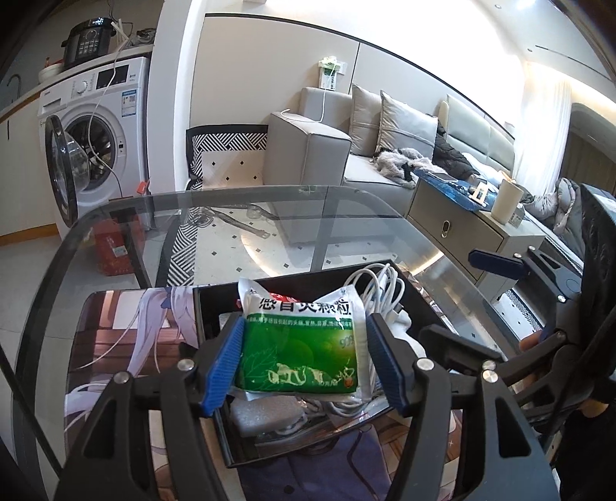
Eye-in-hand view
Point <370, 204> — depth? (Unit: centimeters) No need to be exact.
55 cm.
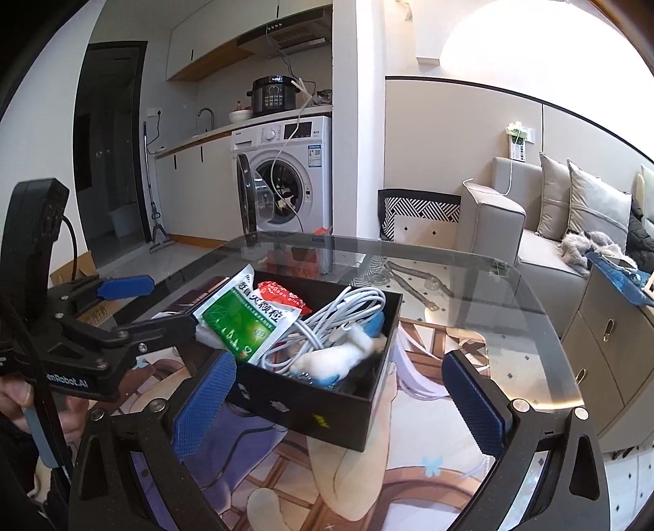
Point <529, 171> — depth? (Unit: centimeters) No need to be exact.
102 cm.
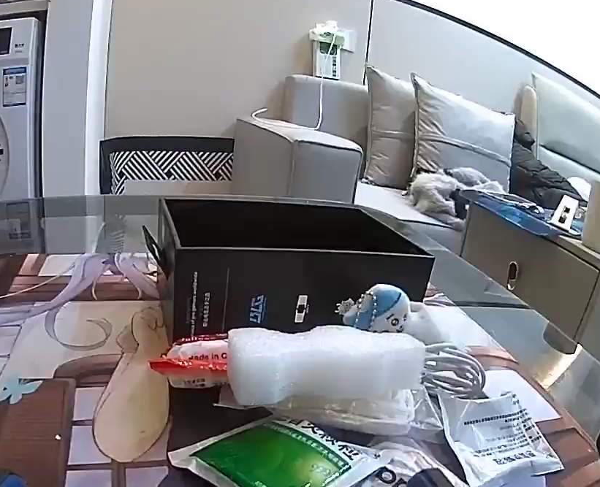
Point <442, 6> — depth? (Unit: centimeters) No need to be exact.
189 cm.
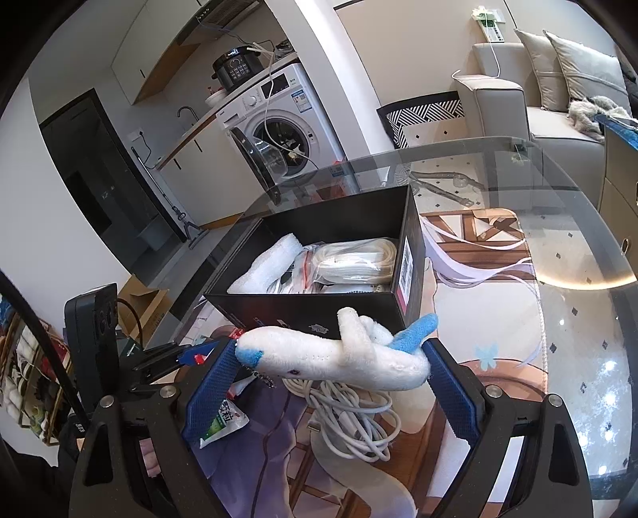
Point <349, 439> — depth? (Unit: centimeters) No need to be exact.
11 cm.
